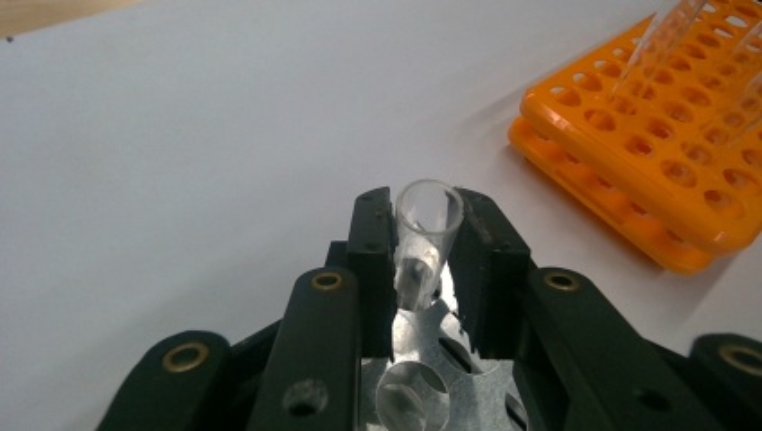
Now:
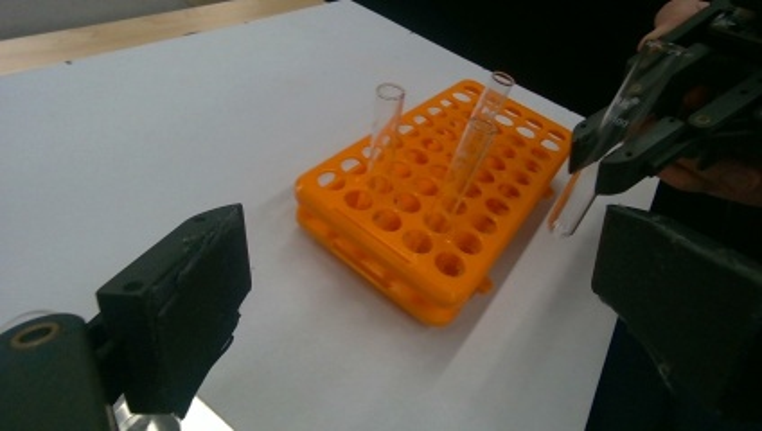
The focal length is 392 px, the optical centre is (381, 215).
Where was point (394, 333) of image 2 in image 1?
[619, 274]
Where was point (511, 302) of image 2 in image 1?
[761, 262]
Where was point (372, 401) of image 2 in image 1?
hidden
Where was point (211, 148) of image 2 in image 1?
[404, 59]
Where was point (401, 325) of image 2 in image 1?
[627, 268]
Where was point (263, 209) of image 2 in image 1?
[465, 125]
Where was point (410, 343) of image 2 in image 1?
[639, 289]
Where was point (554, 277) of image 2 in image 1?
out of view
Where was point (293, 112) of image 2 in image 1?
[483, 25]
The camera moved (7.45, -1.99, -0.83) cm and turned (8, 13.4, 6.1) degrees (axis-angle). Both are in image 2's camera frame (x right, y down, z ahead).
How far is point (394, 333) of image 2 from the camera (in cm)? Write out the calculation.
In image 1: (619, 274)
Lens distortion: small
Corrected for the turn = (619, 274) rotated by (-8, -13.4, -6.1) degrees = (519, 303)
Parallax in x = 519 − 394 = 125 px
Pixels from centre = 519 − 381 = 138 px
Depth = (focal length × move right − pixels from centre × move ahead) / parallax = (392 × 7.45 − 138 × (-0.83)) / 125 = (2920.4 − (-114.54)) / 125 = 3034.94 / 125 = 24.3 cm
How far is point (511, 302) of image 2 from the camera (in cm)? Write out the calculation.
In image 1: (761, 262)
Lens distortion: small
Corrected for the turn = (761, 262) rotated by (-8, -13.4, -6.1) degrees = (623, 276)
Parallax in x = 623 − 511 = 112 px
Pixels from centre = 623 − 381 = 242 px
Depth = (focal length × move right − pixels from centre × move ahead) / parallax = (392 × 7.45 − 242 × (-0.83)) / 112 = (2920.4 − (-200.86)) / 112 = 3121.26 / 112 = 27.9 cm
